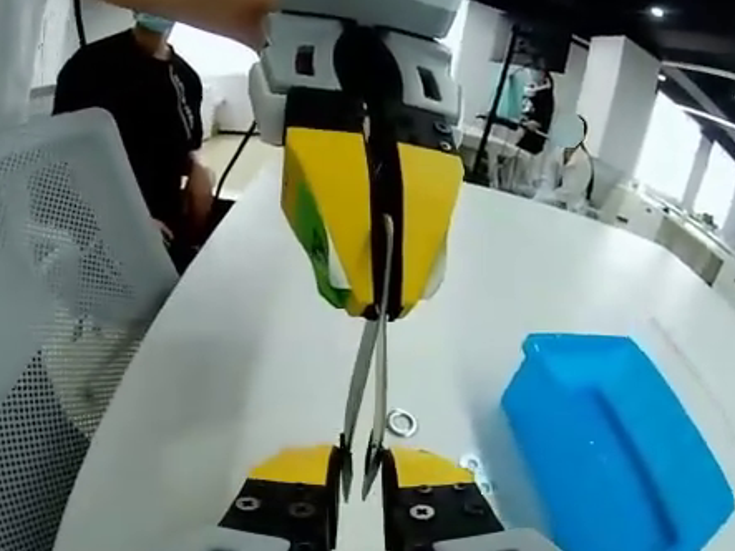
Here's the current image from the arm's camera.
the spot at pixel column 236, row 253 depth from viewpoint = 317 millimetres
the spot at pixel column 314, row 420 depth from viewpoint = 181 millimetres
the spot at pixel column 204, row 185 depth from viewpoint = 886 millimetres
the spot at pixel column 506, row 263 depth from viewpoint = 413 millimetres
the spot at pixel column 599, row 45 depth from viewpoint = 2903 millimetres
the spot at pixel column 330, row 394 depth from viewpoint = 200 millimetres
